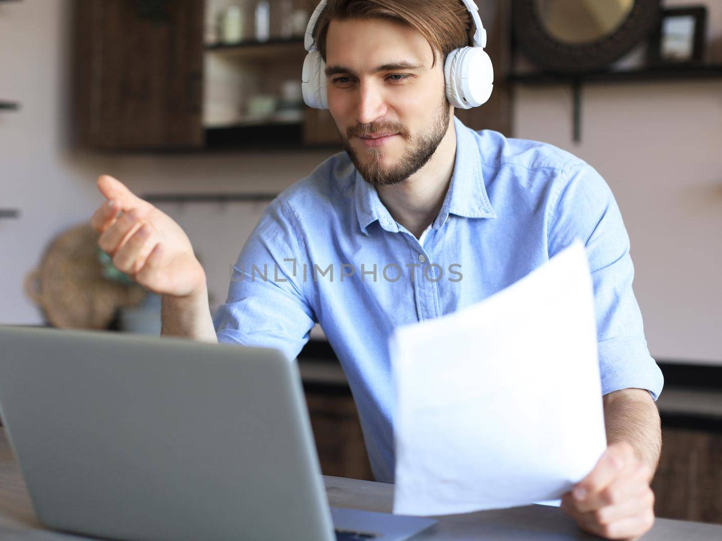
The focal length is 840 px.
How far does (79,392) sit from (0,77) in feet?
9.54

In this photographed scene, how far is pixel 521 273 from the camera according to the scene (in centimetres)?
138

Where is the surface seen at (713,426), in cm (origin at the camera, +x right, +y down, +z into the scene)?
(97, 43, 233)

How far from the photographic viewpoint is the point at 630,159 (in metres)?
2.79

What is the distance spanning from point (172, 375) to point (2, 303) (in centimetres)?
291

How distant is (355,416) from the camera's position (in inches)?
109

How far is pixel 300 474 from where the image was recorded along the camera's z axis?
68 centimetres

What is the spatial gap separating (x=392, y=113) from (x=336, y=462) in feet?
5.45

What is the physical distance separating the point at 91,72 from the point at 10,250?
79 cm

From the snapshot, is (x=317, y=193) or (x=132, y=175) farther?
(x=132, y=175)

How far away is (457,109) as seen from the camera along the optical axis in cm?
285

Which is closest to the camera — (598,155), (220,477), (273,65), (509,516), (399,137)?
(220,477)

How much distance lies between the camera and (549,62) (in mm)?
2830

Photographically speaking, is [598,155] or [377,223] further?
[598,155]

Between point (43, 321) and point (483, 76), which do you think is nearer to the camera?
point (483, 76)

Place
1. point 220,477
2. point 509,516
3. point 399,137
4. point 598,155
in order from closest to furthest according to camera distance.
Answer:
point 220,477 → point 509,516 → point 399,137 → point 598,155

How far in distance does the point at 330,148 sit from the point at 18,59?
131 cm

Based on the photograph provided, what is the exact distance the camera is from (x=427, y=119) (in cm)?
142

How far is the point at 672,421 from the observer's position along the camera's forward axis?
7.76ft

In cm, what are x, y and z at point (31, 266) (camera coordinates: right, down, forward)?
(-135, -2, 342)

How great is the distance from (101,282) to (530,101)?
1.88 metres

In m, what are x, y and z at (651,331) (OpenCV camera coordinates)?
(0.95, 0.20, 2.78)

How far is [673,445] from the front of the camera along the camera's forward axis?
7.76 ft
